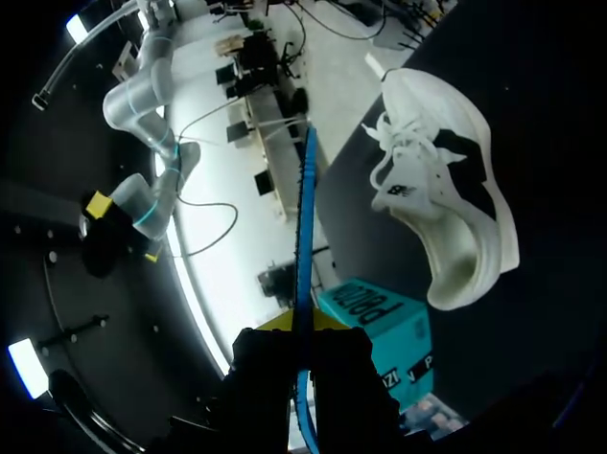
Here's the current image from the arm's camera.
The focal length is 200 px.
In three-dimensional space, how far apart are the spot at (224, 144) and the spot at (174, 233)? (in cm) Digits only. 173.5
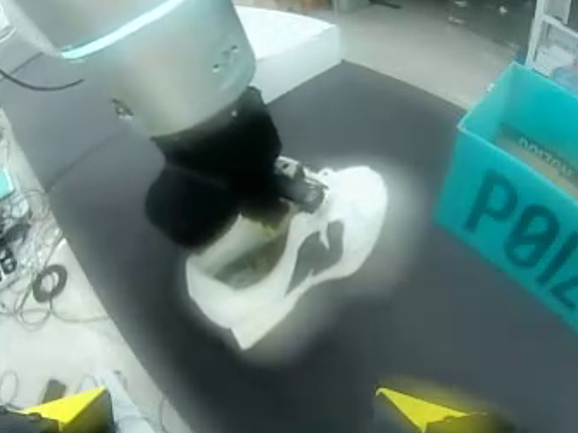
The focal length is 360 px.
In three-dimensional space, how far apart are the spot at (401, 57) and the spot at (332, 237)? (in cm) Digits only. 251.7
